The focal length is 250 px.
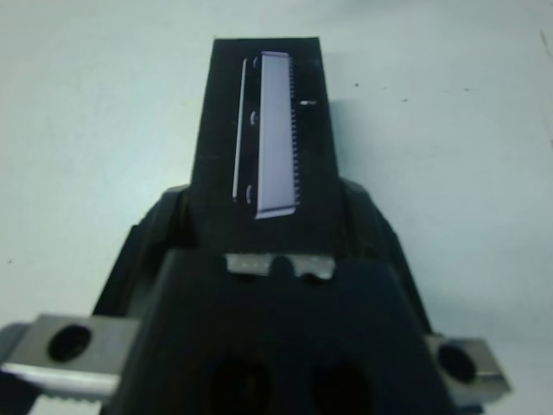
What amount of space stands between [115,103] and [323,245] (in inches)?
8.67

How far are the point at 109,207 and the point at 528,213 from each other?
0.937 feet

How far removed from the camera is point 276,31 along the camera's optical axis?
19.9 cm

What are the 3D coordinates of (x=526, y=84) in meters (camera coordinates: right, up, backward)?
(0.176, 0.083, -0.162)

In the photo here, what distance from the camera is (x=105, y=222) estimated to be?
0.647ft

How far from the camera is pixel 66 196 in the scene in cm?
20.8

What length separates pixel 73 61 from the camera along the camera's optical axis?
0.232 metres

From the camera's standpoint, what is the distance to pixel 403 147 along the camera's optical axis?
168 millimetres

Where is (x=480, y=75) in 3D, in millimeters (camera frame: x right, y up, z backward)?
(147, 90, -168)

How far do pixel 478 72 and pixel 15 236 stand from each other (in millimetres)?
376

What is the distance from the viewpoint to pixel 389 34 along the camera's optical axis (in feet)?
0.601

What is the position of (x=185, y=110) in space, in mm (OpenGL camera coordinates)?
(-62, 78, -202)

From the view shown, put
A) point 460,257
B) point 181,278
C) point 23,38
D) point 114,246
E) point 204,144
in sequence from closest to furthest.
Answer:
point 181,278
point 204,144
point 460,257
point 114,246
point 23,38

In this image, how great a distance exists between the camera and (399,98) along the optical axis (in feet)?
0.571

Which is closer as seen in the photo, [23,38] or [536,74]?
[536,74]

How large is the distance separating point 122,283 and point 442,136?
0.195 m

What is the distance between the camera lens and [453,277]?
152 mm

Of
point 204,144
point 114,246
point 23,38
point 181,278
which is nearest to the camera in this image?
point 181,278

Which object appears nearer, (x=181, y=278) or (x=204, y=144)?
(x=181, y=278)

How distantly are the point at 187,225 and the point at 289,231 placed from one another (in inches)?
1.40

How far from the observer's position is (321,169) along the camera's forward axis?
0.096 metres

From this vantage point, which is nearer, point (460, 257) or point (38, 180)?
point (460, 257)

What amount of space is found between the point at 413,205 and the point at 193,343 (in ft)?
0.527
